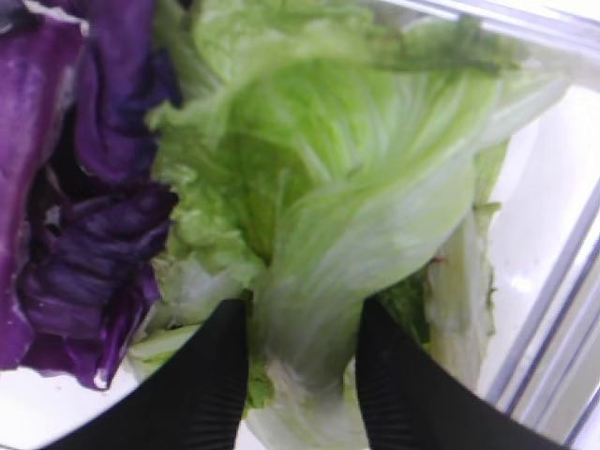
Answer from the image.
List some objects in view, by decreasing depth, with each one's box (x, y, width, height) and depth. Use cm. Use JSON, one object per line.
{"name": "clear plastic container", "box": [0, 0, 600, 450], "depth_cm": 15.4}
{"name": "purple cabbage", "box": [0, 0, 180, 389], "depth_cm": 11.9}
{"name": "purple cabbage", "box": [0, 20, 82, 348], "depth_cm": 10.4}

